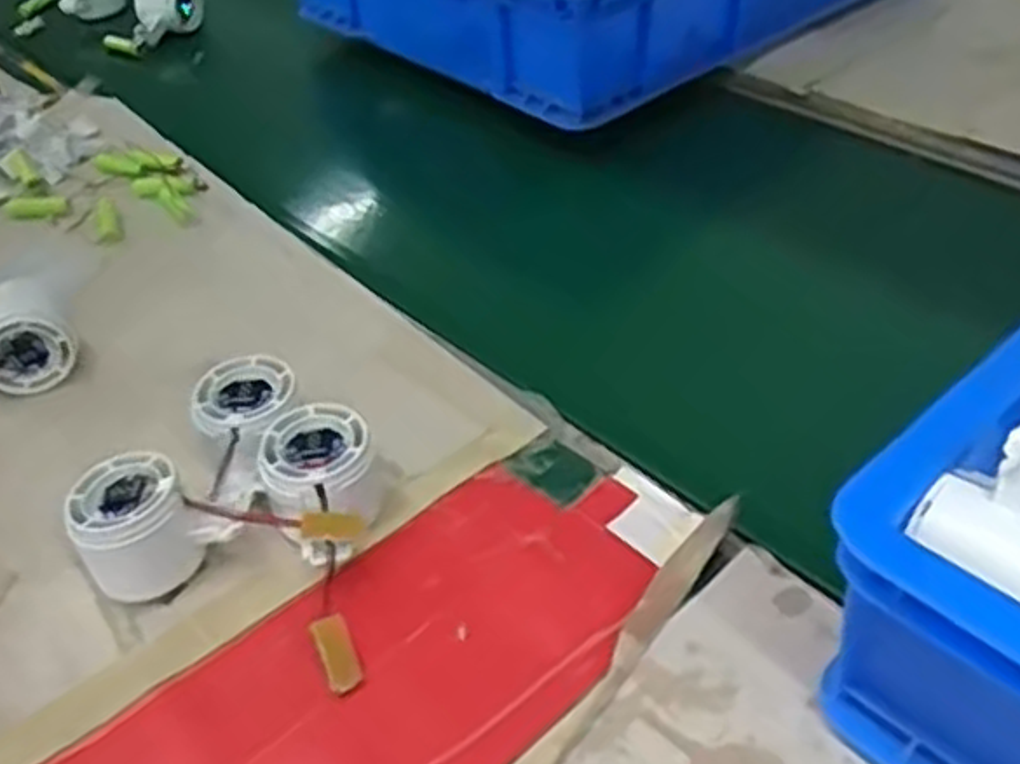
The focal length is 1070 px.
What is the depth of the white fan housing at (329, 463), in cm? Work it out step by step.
Edge pixels: (257, 472), (385, 472)
Physical span ≈ 6.5 cm
Apparent span = 385 − 257 = 128 px
Distance = focal length × physical span ÷ apparent span = 1070 × 6.5 ÷ 128 = 54.3 cm
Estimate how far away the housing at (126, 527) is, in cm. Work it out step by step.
Edge pixels: (106, 459), (159, 600)
Physical span ≈ 7.5 cm
Apparent span = √((159 − 106)² + (600 − 459)²) = 151 px
Distance = focal length × physical span ÷ apparent span = 1070 × 7.5 ÷ 151 = 53.1 cm
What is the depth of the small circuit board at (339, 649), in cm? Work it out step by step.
Edge pixels: (323, 616), (350, 692)
Physical span ≈ 3.6 cm
Apparent span = √((350 − 323)² + (692 − 616)²) = 81 px
Distance = focal length × physical span ÷ apparent span = 1070 × 3.6 ÷ 81 = 47.6 cm
